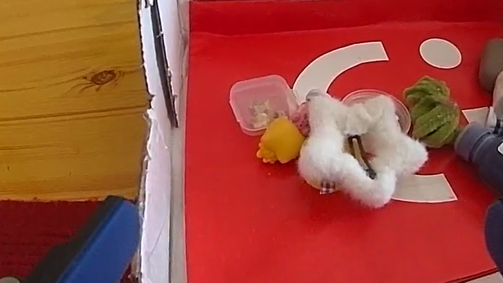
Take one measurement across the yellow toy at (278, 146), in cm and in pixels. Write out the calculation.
True span ≈ 2.4 cm
Endpoints: (270, 164), (292, 121)
Span in pixels = √((292 − 270)² + (164 − 121)²) = 48 px
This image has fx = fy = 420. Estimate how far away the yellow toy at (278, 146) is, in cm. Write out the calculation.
Distance = focal length × true span ÷ span in pixels = 420 × 2.4 ÷ 48 = 21.0 cm
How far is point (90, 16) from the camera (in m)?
0.315
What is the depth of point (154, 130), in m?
0.169
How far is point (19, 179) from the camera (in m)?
0.191
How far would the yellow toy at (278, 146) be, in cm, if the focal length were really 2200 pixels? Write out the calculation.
Distance = focal length × true span ÷ span in pixels = 2200 × 2.4 ÷ 48 = 110.0 cm
